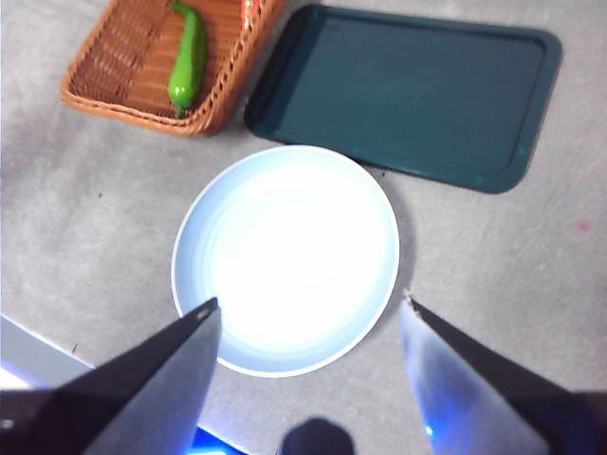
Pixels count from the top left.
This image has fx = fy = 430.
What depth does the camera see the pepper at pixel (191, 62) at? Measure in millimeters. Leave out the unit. 440
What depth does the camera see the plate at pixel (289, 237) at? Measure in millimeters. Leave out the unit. 385
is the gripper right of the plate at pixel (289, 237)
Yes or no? yes
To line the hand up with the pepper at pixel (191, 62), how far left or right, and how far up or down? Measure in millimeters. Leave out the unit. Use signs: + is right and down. -122, -70
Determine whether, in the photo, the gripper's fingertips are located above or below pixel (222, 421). above
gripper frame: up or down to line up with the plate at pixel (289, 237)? down
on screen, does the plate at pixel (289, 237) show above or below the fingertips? above
